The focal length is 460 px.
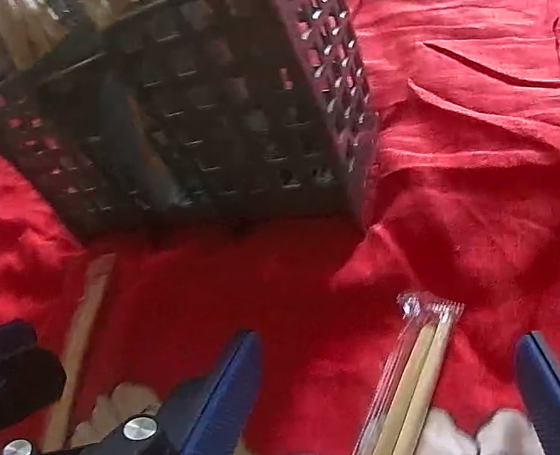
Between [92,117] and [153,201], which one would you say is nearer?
[92,117]

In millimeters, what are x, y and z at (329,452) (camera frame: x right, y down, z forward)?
(12, 67, 125)

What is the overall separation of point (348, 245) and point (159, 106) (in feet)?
0.281

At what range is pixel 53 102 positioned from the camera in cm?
16.6

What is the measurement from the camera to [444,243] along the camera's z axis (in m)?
0.145

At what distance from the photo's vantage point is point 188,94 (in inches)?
5.79

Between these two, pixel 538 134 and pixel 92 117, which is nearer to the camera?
pixel 538 134

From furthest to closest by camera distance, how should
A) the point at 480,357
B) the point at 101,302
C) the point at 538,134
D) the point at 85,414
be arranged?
1. the point at 101,302
2. the point at 85,414
3. the point at 538,134
4. the point at 480,357

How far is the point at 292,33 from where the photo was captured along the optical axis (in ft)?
0.395

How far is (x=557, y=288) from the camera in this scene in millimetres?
120

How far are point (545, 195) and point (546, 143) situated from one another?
21 mm

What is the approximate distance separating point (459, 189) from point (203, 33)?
0.100 metres

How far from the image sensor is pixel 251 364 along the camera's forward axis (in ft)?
0.370

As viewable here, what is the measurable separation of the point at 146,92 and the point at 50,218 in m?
0.162

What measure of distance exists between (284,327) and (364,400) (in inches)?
1.58

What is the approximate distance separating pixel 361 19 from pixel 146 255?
20.0cm

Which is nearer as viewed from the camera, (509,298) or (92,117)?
(509,298)

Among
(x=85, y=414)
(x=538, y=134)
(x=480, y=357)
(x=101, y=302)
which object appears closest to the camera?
(x=480, y=357)

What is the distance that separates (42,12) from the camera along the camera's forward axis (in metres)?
0.203

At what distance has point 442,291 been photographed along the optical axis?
5.45 inches

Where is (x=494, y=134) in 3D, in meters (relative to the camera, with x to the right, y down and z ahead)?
(0.080, -0.036, 0.156)

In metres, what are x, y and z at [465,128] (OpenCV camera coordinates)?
(0.072, -0.040, 0.168)

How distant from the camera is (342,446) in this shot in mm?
124
